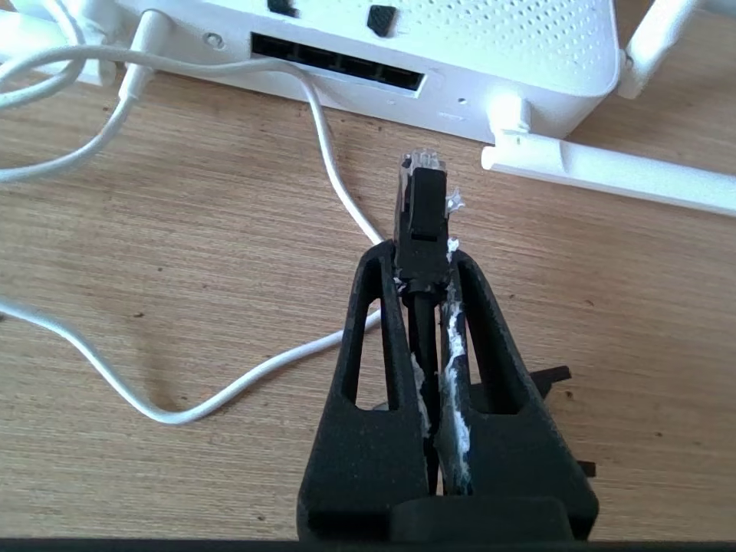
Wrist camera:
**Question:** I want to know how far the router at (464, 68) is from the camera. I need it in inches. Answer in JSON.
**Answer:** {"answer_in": 6.0}

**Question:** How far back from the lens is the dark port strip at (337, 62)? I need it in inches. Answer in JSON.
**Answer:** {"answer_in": 6.3}

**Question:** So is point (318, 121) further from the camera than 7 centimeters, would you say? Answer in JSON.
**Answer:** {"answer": true}

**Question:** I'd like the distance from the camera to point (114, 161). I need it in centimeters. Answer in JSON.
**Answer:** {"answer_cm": 15.3}

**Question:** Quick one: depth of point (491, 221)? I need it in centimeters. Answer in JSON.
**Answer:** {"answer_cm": 17.6}

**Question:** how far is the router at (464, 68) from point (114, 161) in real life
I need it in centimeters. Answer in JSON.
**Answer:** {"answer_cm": 11.1}

